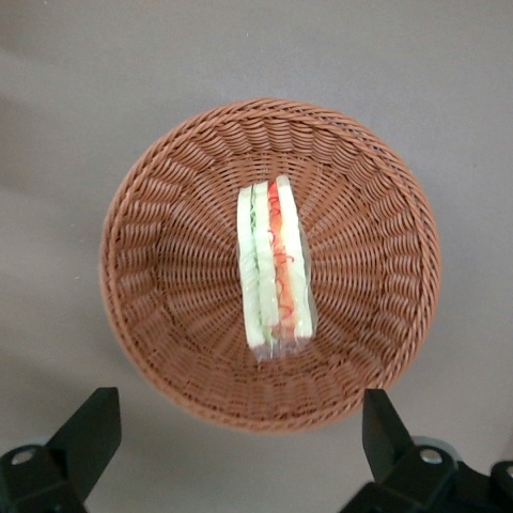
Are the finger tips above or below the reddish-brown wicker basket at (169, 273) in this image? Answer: below
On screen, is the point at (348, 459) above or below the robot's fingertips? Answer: below
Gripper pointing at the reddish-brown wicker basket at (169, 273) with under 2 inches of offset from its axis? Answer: nope
